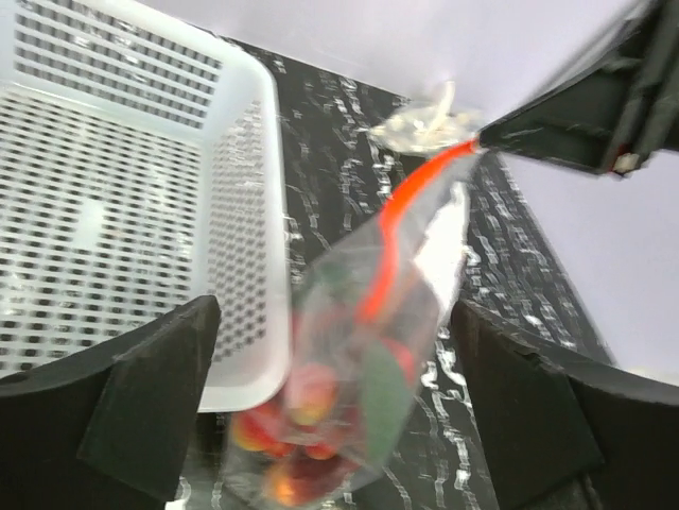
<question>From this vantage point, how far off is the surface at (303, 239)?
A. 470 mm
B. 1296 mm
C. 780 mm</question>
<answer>A</answer>
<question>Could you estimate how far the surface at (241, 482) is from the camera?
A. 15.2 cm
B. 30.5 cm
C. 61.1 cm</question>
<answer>B</answer>
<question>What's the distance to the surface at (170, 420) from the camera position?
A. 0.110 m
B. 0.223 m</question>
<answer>A</answer>
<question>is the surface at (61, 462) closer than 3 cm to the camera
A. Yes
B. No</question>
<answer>B</answer>
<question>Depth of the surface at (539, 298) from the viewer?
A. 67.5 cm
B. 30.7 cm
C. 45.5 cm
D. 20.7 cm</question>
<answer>A</answer>
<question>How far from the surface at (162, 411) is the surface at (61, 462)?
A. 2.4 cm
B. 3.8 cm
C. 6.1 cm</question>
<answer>B</answer>
